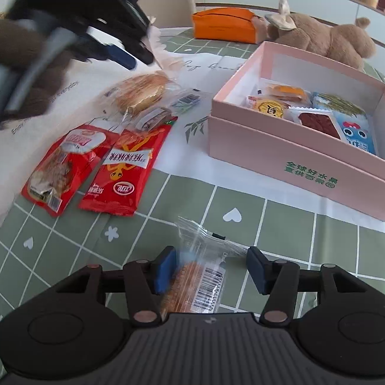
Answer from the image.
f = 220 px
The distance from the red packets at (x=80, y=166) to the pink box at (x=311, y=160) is twenty-two centimetres.
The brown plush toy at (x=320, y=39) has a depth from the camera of twenty-nine centimetres.
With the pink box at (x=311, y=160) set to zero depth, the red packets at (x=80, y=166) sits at five centimetres.
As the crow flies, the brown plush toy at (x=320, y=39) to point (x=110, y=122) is forty centimetres.
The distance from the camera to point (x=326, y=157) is fifteen centimetres.
